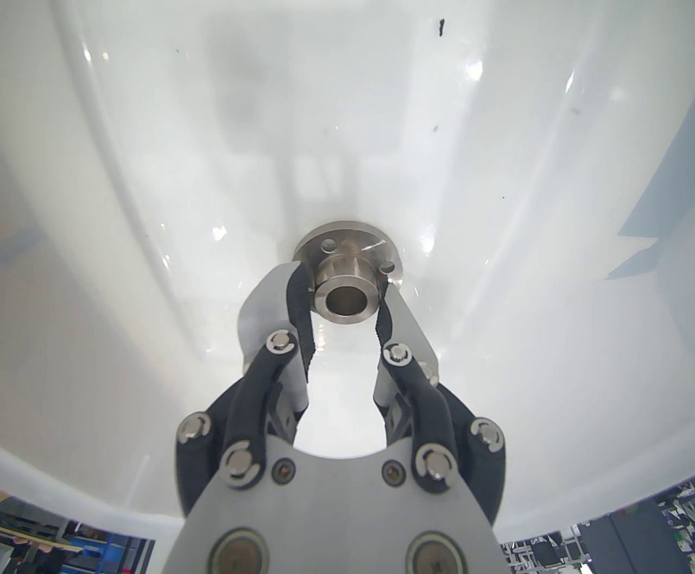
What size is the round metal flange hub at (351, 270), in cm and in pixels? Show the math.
Physical size ≈ 4.9 cm
Opposite edges: (333, 223), (369, 316)
Apparent size = sqrt((369 - 333)^2 + (316 - 223)^2) = 100 px
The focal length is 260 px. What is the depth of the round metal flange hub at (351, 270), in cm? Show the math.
Distance = focal length * physical size / apparent size = 260 * 4.9 / 100 = 12.7 cm
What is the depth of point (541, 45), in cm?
7.7
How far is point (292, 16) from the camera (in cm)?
7.4
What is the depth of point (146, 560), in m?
3.014
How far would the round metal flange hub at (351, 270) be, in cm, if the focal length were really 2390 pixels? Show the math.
Distance = focal length * physical size / apparent size = 2390 * 4.9 / 100 = 117.1 cm
